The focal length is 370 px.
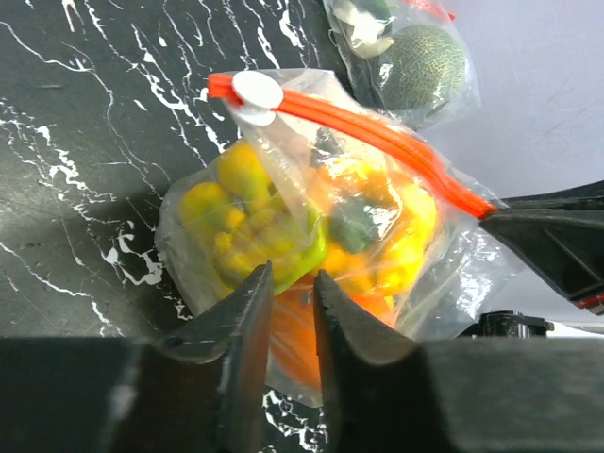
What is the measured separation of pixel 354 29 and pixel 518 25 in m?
0.263

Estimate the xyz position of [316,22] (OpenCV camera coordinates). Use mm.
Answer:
(26, -252, 448)

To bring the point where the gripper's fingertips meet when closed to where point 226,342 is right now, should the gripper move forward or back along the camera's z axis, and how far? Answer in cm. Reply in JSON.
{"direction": "back", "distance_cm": 7.3}

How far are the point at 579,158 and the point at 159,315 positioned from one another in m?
0.668

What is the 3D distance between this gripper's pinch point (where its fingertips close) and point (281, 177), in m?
0.043

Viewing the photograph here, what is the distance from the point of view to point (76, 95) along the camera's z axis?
227 millimetres

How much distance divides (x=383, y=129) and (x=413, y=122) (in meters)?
0.322

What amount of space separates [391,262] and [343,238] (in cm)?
2.7

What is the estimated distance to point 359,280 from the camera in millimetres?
169

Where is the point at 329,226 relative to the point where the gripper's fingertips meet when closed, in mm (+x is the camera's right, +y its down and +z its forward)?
(17, -20, 14)

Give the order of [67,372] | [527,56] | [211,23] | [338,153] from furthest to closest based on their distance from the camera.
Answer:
[527,56] > [211,23] > [338,153] > [67,372]

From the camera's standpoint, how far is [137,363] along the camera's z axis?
0.126 ft

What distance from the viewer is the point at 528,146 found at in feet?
2.017

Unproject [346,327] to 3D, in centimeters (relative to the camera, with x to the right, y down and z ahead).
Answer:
(1.2, 2.3, 8.6)

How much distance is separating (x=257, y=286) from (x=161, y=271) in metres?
0.158

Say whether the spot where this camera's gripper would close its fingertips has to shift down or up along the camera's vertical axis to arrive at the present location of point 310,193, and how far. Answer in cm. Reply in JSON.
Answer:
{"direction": "up", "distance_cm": 3.4}

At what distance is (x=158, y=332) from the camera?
246 millimetres

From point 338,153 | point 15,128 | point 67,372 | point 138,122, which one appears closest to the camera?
point 67,372

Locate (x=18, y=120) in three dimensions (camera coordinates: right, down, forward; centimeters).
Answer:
(-15.3, -6.0, 20.2)

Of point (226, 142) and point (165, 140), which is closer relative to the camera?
point (165, 140)

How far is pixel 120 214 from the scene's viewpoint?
0.238 m

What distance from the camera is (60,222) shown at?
0.692ft

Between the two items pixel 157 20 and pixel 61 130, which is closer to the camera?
pixel 61 130

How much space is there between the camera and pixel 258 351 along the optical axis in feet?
0.377

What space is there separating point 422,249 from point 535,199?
107 mm

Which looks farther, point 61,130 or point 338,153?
point 61,130

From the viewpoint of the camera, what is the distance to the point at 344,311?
96 millimetres
